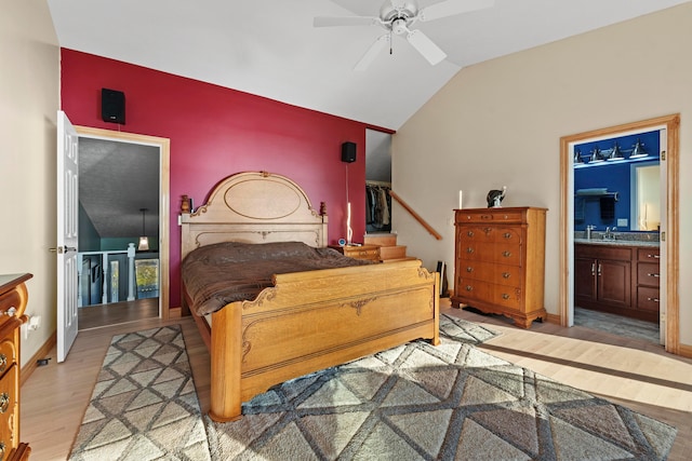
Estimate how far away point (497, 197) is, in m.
3.71
